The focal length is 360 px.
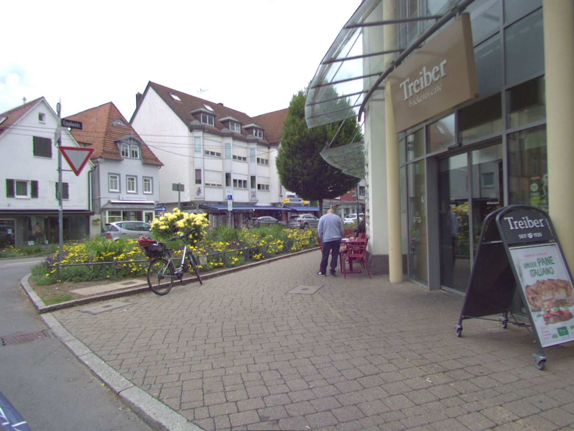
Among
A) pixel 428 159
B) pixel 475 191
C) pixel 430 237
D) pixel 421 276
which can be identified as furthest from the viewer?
pixel 421 276

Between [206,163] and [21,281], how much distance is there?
27.7 metres

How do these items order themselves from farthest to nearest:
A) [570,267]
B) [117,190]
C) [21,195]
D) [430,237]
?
[117,190]
[21,195]
[430,237]
[570,267]

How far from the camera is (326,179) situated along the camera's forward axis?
18.5 metres

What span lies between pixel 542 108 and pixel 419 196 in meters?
3.61

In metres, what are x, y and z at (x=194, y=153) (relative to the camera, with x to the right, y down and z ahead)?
(-8.82, -5.76, 33.78)

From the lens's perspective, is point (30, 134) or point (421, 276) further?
point (30, 134)

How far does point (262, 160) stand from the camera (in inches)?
1687

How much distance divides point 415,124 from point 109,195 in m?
27.3

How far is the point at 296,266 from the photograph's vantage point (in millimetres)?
10295

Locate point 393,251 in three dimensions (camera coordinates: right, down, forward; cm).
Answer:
(236, 78, 807)

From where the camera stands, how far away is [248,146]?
40.5m

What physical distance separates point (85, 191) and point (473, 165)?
27.3 metres

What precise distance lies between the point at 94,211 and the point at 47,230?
5.24 m

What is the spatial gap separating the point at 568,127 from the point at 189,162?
3259 centimetres

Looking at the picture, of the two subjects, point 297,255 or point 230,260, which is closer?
point 230,260

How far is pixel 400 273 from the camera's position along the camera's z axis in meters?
7.11

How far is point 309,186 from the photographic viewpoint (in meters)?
22.0

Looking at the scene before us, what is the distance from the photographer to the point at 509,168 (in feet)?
15.1

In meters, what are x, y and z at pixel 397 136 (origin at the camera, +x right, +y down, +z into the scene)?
(2.17, -1.51, 7.12)

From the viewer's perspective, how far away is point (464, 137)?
5.48m

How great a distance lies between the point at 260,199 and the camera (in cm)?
4221

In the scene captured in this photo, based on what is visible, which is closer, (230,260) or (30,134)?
(230,260)
